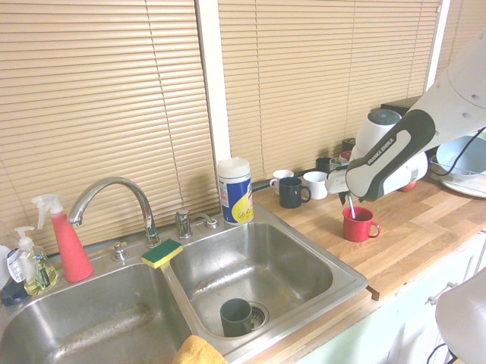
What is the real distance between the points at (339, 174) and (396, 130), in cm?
28.5
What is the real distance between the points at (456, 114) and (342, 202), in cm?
48.6
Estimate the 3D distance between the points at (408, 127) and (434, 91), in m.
0.064
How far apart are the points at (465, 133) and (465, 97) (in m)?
0.073
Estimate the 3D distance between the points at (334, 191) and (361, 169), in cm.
22.5
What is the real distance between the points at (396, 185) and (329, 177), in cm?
20.3
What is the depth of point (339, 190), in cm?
85.1
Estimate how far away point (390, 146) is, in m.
0.549
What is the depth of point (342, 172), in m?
0.810
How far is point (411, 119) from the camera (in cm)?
50.1
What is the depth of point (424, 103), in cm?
49.2
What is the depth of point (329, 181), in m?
0.832
